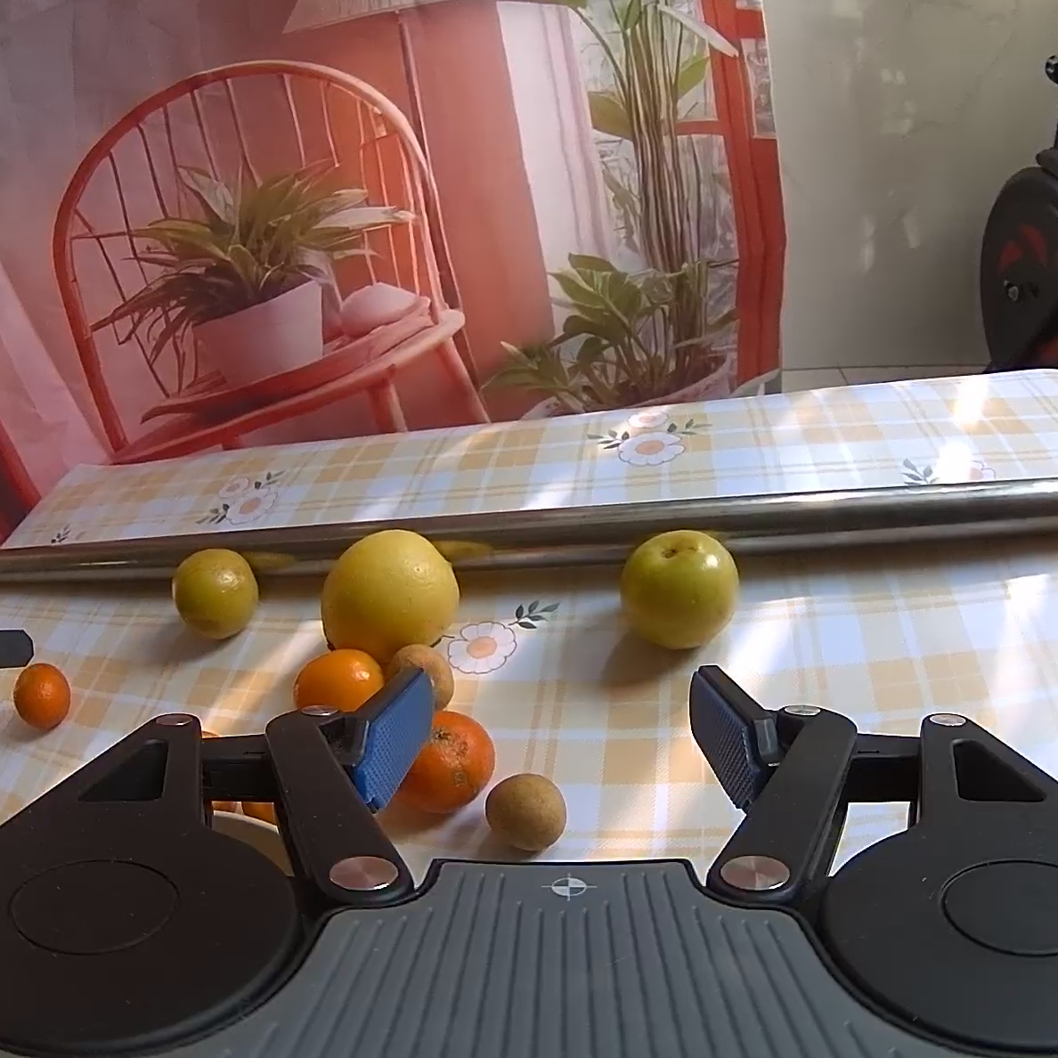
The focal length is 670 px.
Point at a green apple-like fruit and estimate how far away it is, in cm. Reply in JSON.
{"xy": [679, 588], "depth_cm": 24.7}
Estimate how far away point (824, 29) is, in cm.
89.4
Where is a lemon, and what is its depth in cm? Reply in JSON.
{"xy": [390, 597], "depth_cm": 26.2}
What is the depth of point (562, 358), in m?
0.821
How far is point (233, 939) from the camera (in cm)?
4.3
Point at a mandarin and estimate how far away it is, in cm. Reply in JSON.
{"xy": [449, 760], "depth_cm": 21.4}
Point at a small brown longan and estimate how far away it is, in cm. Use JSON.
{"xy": [524, 810], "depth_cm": 20.1}
